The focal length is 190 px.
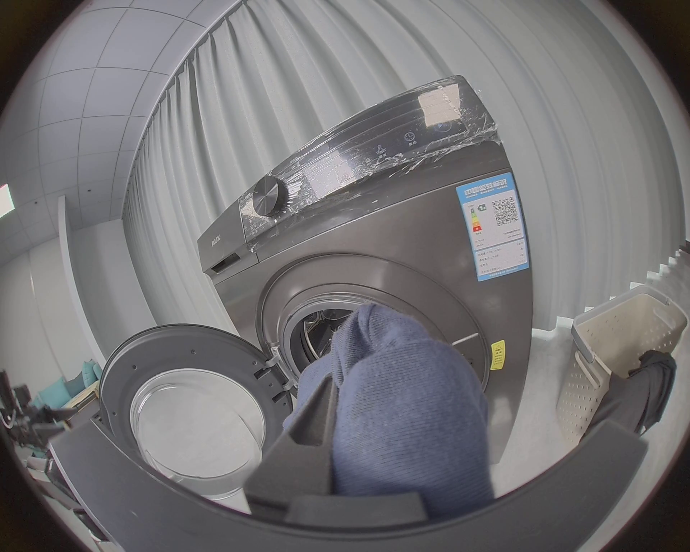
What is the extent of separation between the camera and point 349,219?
0.736ft

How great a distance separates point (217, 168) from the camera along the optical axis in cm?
90.6

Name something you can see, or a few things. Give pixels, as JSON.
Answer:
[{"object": "blue garment", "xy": [403, 417]}, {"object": "laundry basket", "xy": [625, 323]}, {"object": "dark garment", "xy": [640, 396]}]

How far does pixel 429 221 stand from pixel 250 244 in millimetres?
276

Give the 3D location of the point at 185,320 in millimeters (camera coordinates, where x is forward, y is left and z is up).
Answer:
(1698, 1807, -502)

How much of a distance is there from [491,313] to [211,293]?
1.652 metres

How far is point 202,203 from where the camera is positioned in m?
1.022

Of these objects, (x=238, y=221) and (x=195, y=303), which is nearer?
(x=238, y=221)

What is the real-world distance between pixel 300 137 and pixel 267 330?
0.785 metres

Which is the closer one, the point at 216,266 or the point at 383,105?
the point at 383,105

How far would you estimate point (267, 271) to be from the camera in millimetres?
311

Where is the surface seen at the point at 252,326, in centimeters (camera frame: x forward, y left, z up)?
(39.6, 21.3, -11.8)

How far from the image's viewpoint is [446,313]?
0.223 metres

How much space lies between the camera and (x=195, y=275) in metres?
1.317

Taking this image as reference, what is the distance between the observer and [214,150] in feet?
2.869

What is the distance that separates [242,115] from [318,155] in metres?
1.090

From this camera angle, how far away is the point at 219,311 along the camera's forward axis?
4.297 feet
